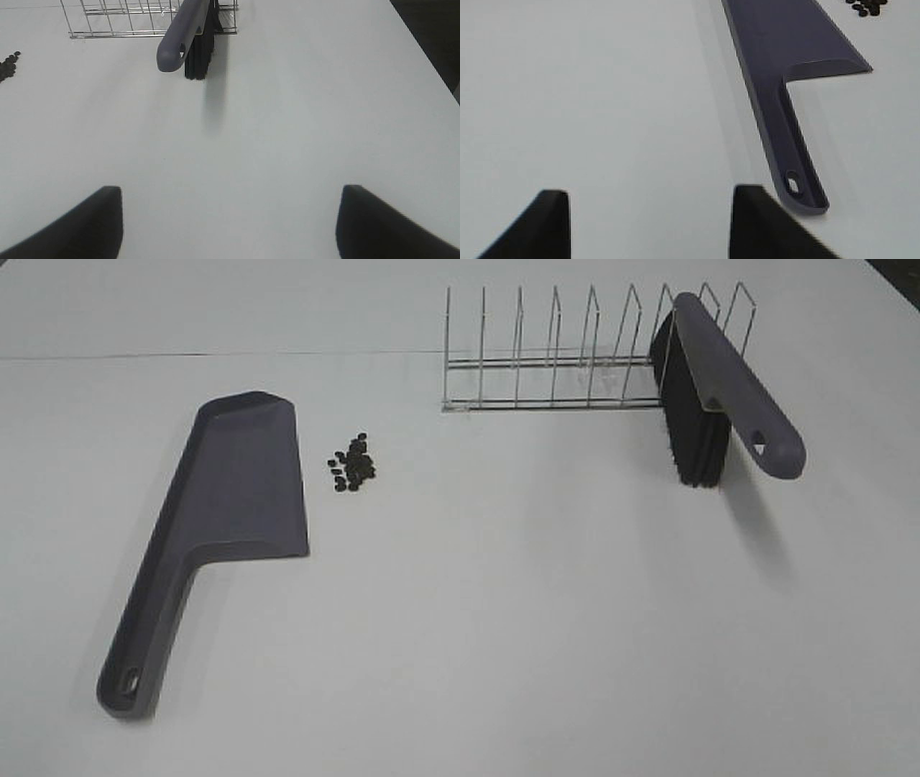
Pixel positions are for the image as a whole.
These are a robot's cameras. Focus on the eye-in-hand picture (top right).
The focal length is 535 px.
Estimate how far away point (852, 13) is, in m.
0.528
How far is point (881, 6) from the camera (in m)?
0.531
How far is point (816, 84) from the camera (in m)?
0.468
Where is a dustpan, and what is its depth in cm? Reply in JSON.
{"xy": [779, 22], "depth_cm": 52.8}
